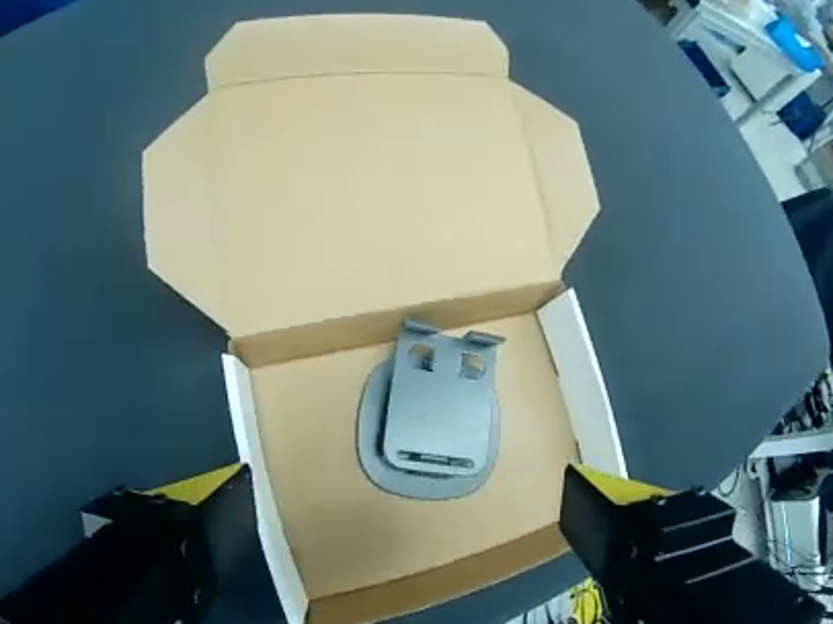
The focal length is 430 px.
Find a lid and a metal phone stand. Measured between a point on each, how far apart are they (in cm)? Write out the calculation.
Lid: at (358, 181), depth ≈ 22.5 cm
Metal phone stand: at (429, 413), depth ≈ 23.7 cm
Offset across the image ≈ 13.3 cm
Depth offset = 23.7 - 22.5 = 1.2 cm
Distance = √(offset across the image² + depth offset²) = √(13.3² + 1.2²) = 13.4 cm
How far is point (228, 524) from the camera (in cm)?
9.4
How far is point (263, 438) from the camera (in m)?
0.23
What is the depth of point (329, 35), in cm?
20.9
